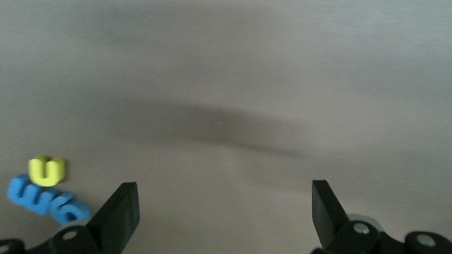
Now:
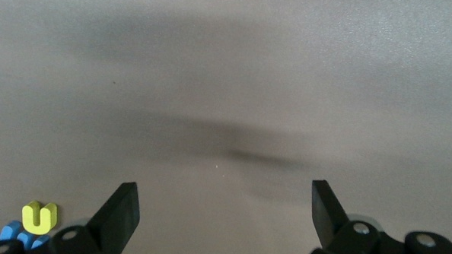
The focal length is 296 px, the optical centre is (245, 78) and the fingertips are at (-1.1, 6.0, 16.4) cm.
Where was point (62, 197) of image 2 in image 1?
[69, 153]
